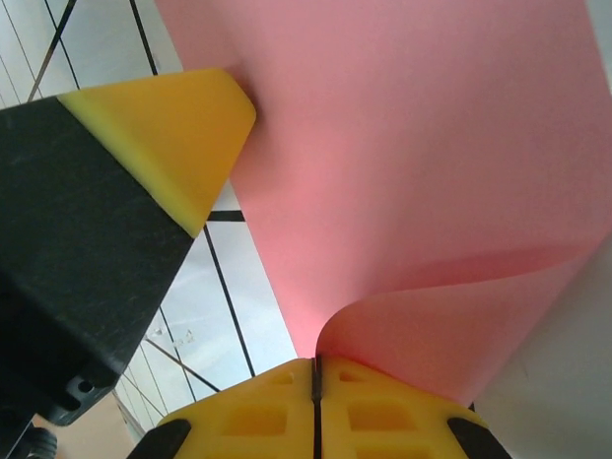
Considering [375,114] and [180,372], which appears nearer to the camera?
[375,114]

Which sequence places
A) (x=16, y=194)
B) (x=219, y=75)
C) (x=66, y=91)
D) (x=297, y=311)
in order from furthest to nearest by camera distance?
1. (x=66, y=91)
2. (x=297, y=311)
3. (x=219, y=75)
4. (x=16, y=194)

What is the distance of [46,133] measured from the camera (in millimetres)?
69

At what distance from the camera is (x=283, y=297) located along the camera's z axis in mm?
125

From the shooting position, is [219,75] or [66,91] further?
[66,91]

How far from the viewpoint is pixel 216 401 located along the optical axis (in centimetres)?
6.9

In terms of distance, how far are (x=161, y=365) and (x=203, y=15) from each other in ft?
0.868

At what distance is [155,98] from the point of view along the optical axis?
79 mm

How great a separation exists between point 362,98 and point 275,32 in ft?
0.092

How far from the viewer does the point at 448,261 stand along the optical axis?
2.93 inches

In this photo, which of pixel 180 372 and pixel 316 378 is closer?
pixel 316 378

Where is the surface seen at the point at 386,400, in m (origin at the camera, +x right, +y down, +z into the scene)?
(0.015, 0.031, 0.070)

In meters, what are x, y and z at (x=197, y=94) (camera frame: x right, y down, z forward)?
(-0.024, -0.030, 0.087)

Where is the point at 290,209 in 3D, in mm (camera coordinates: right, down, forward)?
(-4, -5, 106)

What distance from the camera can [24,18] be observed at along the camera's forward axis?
0.793 ft

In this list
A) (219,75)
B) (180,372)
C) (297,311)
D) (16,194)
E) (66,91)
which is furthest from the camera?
(180,372)

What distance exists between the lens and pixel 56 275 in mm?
72

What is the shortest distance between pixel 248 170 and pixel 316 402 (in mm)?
68

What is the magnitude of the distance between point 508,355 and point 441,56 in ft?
0.178

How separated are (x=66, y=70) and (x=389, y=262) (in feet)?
0.721

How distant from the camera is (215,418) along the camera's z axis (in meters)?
0.064

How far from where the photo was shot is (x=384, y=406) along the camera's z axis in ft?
0.230
